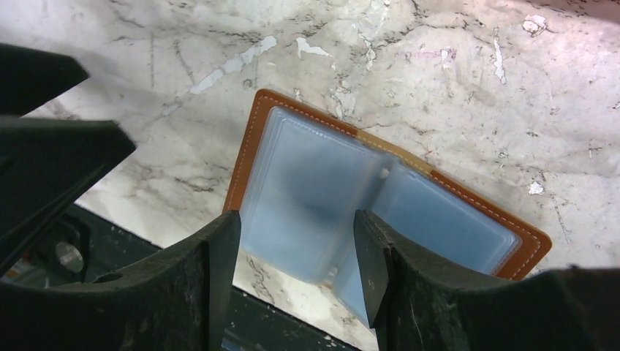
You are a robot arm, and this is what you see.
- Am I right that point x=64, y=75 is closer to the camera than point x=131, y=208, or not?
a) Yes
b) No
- a
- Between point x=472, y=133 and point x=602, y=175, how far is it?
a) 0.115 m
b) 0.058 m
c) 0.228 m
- b
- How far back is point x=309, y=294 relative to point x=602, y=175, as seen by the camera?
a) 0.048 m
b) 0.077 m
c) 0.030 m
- b
